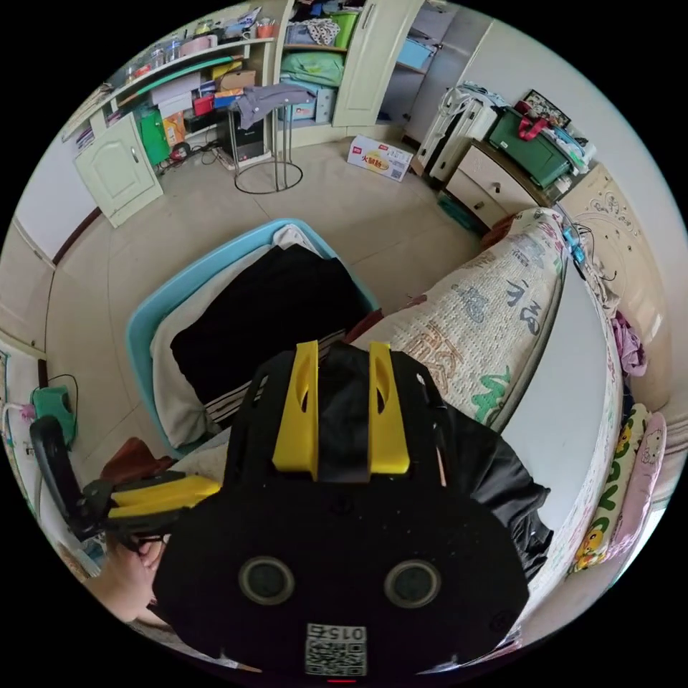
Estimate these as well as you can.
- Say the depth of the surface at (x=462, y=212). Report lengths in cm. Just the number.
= 101.2
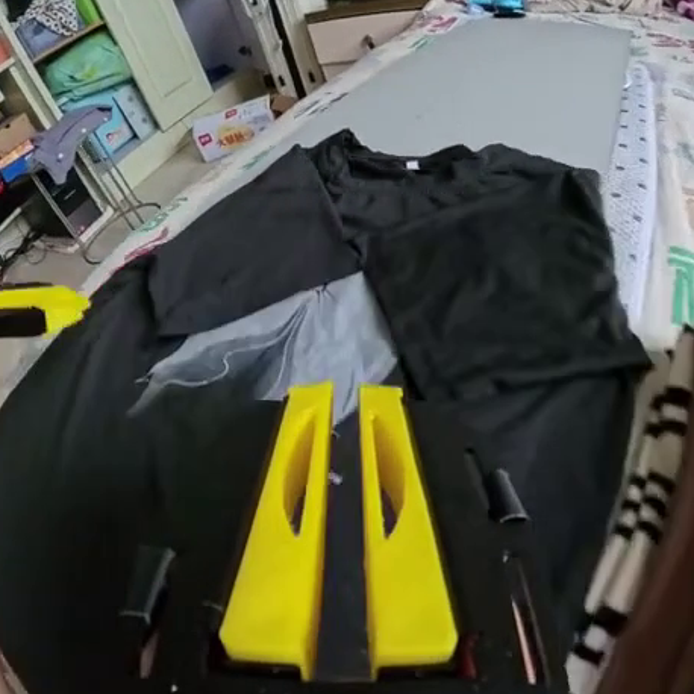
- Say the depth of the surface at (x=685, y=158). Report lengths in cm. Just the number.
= 39.5
